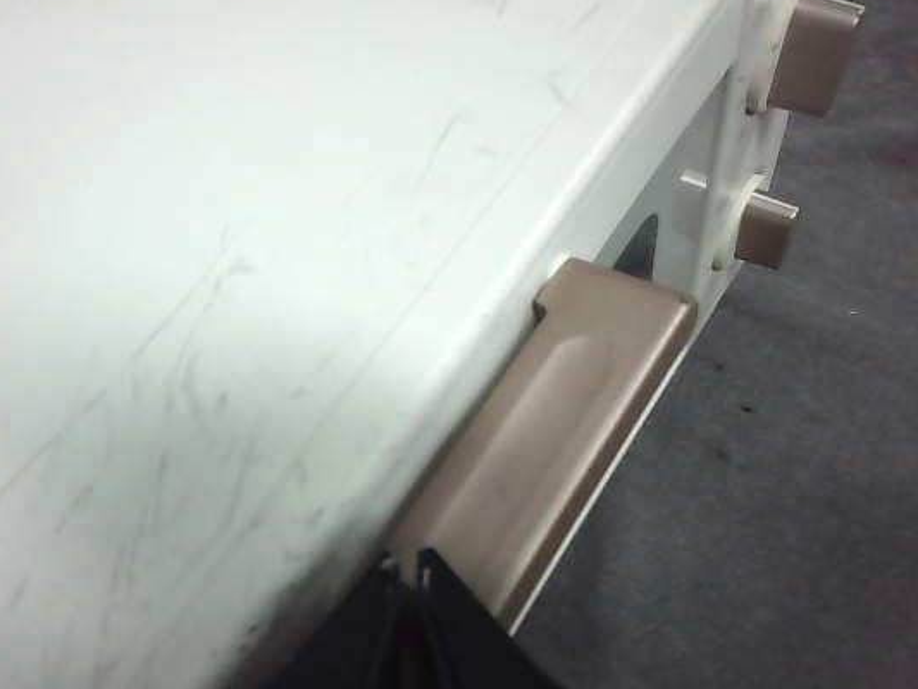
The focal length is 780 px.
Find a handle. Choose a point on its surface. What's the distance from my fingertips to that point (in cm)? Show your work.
Where the fingertips would meet: pixel (415, 574), depth ≈ 12.3 cm
Handle: pixel (569, 421), depth ≈ 13.7 cm
Forward = object depth - fingertip depth = 13.7 - 12.3 = 1.4 cm
Right of the fingertips ≈ 2.7 cm
Down from the fingertips ≈ -2.4 cm
Total distance = √(forward² + right² + down²) = √(1.4² + 2.7² + (-2.4)²) = 3.9 cm
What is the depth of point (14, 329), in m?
0.161
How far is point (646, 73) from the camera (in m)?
0.158
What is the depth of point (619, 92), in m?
0.157
